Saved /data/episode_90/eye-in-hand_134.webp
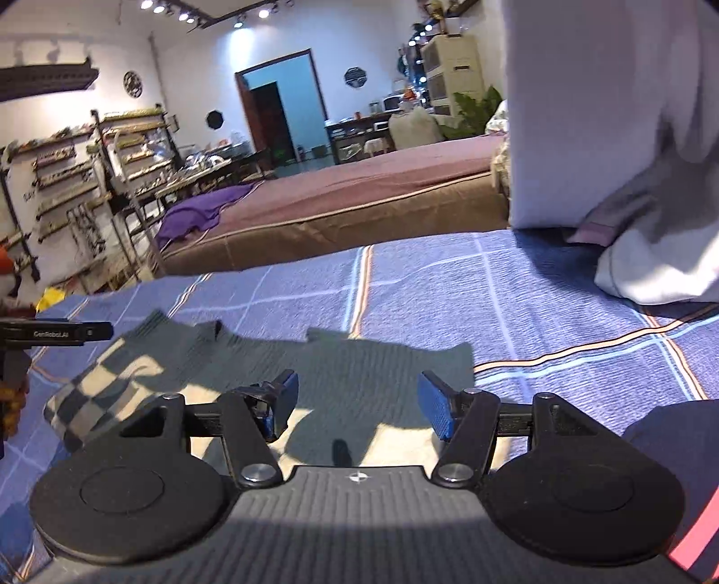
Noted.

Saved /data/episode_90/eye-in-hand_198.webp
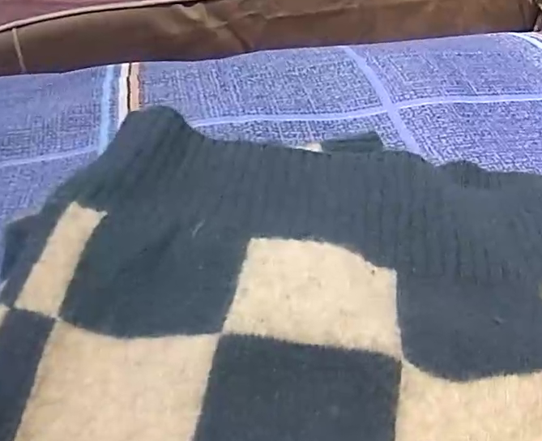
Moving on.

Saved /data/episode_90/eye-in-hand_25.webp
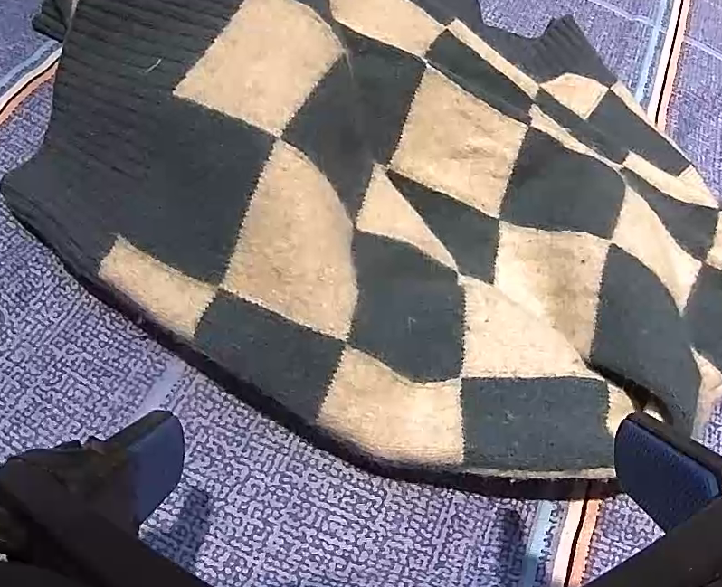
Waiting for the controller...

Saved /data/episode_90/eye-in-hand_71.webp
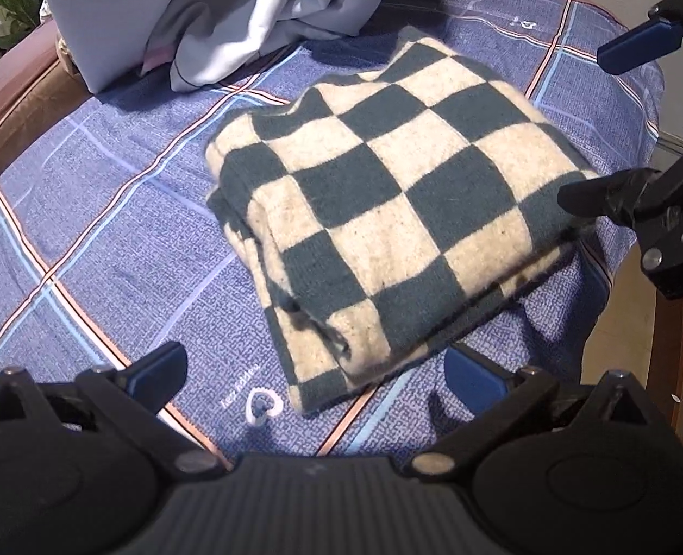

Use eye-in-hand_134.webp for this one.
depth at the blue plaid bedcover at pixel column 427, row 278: 0.4 metres.
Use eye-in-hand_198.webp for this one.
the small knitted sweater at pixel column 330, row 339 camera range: 0.2 metres.
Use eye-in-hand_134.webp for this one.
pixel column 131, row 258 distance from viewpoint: 3.1 metres.
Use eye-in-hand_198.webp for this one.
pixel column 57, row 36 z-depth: 0.7 metres.
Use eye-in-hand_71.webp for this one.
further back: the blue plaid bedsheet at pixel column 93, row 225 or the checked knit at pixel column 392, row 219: The blue plaid bedsheet.
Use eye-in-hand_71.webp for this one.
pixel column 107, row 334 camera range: 0.3 metres.
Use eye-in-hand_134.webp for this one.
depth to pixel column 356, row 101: 4.3 metres.
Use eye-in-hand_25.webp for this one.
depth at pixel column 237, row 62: 0.2 metres.
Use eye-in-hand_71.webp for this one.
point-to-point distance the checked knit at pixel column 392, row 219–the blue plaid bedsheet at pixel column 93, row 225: 0.3 metres.
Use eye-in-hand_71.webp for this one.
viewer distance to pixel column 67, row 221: 0.4 metres.
